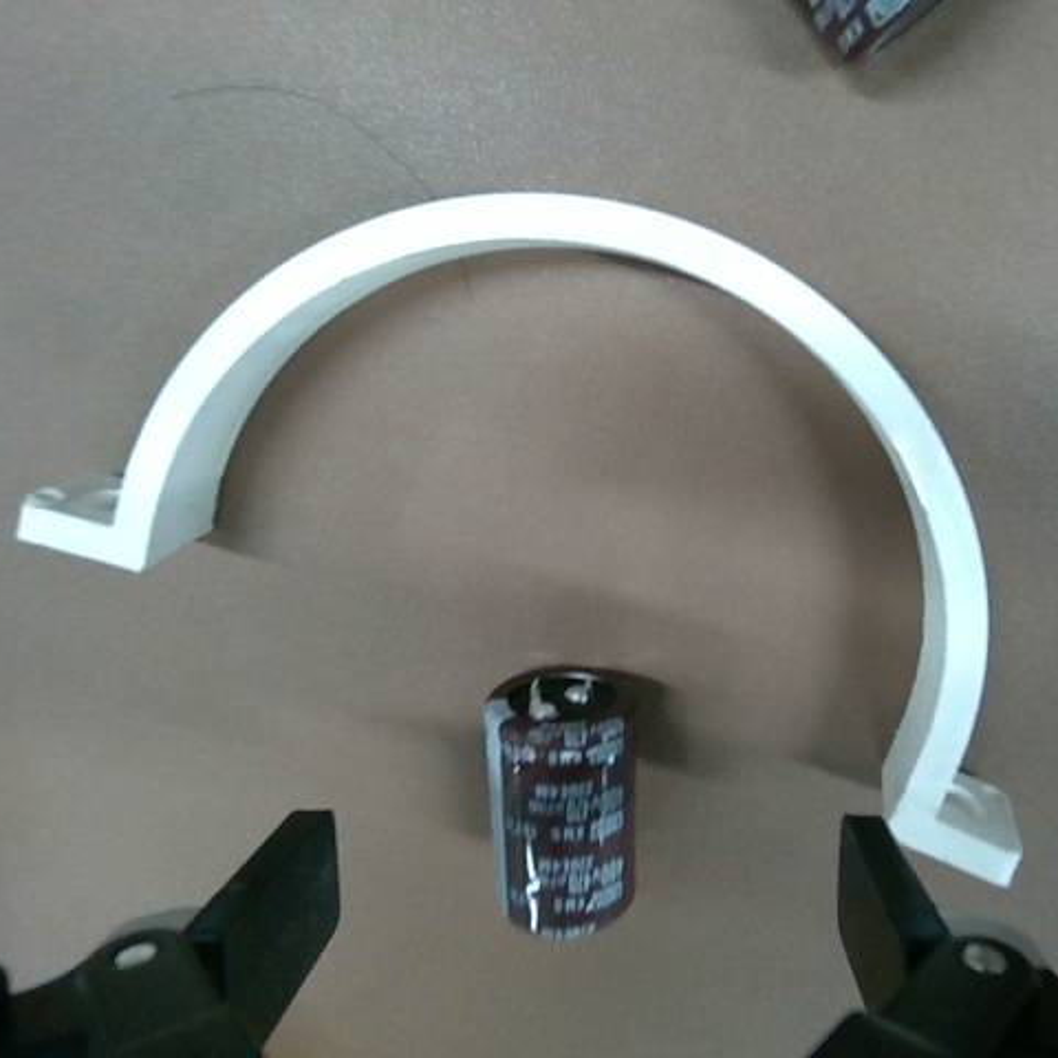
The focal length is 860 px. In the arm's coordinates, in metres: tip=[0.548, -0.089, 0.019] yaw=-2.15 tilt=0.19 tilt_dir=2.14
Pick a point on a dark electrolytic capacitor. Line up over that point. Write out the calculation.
Dark electrolytic capacitor: pixel (565, 805)
Where the gripper would land: (588, 861)
Gap right in the picture: about -0.004 m
Gap up in the picture: about 0.013 m
Picture right, in the arm's axes = (cos(yaw), sin(yaw)) = (cos(-2.15), sin(-2.15)) = (-0.547, -0.837)
Picture up, in the arm's axes = (-sin(yaw), cos(yaw)) = (0.837, -0.547)
Move = gap right * picture right + gap up * picture up = -0.004 * (-0.547, -0.837) + 0.013 * (0.837, -0.547) = (0.013, -0.004) m
Target = tip + move = (0.548, -0.089) + (0.013, -0.004) = (0.561, -0.093) m
Length of the move = sqrt(0.013^2 + (-0.004)^2) = 0.014 m
Lined up before the move (within 0.02 m)? 0.014 < 0.02, so yes
